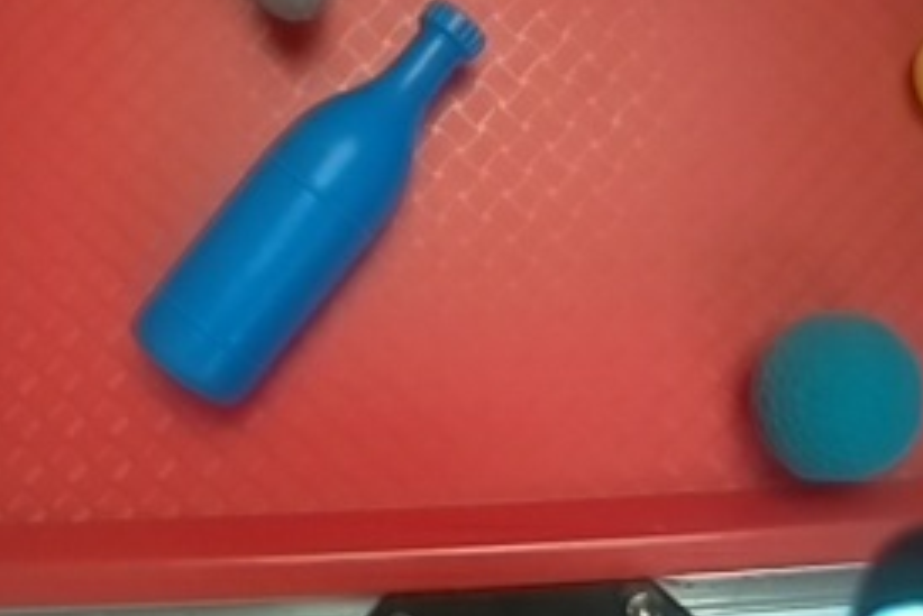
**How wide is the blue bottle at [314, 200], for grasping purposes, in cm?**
3.1

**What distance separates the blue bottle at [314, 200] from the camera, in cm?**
25.8

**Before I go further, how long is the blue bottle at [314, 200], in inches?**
4.3

